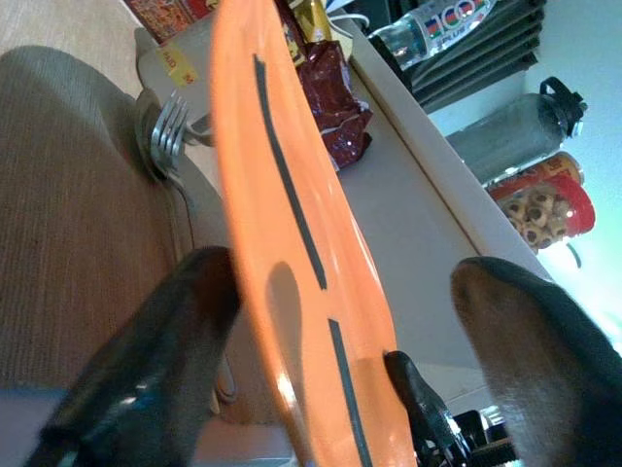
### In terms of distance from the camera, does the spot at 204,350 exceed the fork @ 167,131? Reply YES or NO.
NO

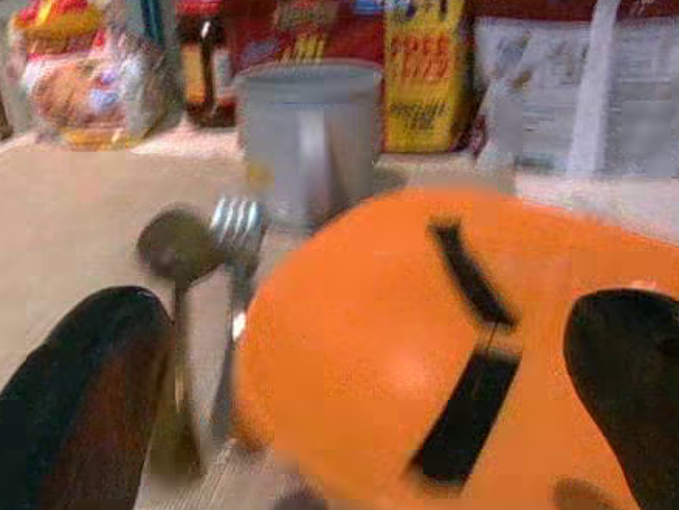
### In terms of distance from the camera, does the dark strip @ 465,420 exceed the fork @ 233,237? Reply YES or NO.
NO

